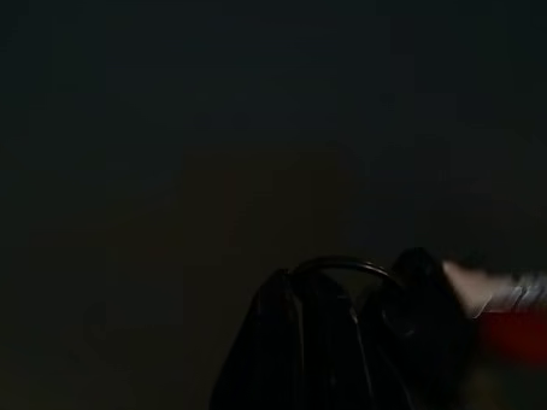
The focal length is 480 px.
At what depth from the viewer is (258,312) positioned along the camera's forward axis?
88mm

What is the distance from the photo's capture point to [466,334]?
113mm

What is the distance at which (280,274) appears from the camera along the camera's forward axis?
0.336 ft

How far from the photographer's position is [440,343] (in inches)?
4.06

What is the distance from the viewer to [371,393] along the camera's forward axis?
70 millimetres

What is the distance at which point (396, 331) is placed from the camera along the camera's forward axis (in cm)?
10.0

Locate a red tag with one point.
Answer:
(518, 331)
